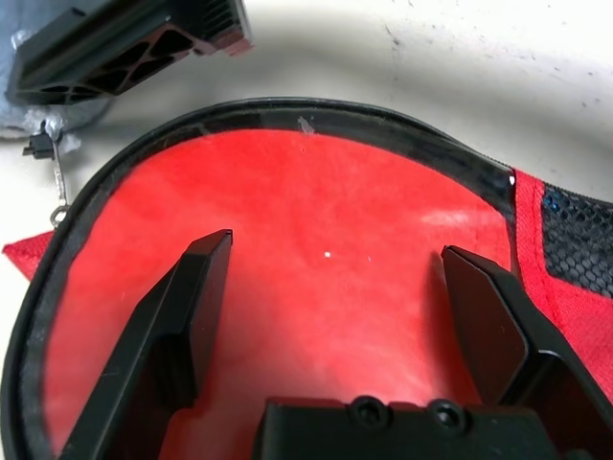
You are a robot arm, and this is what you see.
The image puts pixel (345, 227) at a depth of 15.3 cm.
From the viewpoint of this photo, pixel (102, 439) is 5.8 cm away.
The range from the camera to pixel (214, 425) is 11.1 cm.
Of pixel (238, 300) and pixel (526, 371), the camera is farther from pixel (238, 300).
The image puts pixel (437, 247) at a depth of 15.1 cm.
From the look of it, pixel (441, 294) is 14.0 cm from the camera.
